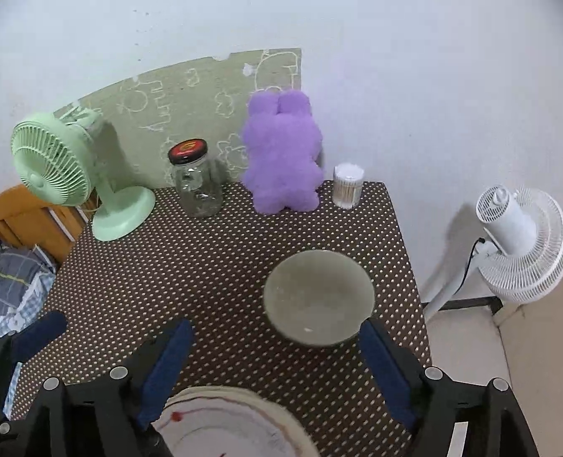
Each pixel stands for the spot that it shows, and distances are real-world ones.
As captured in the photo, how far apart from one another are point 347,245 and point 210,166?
10.52 inches

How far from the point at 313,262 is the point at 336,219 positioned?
163 millimetres

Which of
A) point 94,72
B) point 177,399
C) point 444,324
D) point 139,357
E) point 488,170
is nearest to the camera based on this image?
point 139,357

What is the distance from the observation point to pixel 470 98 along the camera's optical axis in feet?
1.243

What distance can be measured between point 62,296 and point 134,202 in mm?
262

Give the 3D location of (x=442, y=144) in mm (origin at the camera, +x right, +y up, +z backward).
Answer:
(351, 193, -468)

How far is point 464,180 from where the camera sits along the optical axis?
0.522m

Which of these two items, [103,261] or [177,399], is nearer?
[177,399]

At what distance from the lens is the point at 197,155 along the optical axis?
0.398 metres

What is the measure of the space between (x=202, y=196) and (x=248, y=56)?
0.267m

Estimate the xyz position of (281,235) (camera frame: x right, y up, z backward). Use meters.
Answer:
(0.000, -0.011, -0.440)

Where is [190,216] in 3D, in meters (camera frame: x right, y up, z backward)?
(-0.178, 0.025, -0.486)

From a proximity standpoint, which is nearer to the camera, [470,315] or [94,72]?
[94,72]

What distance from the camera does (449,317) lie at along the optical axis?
3.227 feet

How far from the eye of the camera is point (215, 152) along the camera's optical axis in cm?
52.4

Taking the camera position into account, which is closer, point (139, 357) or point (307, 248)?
point (139, 357)

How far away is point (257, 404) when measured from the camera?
0.215 meters

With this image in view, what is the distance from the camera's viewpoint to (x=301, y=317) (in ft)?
0.939

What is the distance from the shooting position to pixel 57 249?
0.745 metres

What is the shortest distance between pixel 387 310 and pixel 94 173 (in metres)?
0.518

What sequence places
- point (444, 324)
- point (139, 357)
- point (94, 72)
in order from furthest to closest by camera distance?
1. point (444, 324)
2. point (94, 72)
3. point (139, 357)

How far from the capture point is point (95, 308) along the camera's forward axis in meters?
0.349

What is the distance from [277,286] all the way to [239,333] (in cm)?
9.0
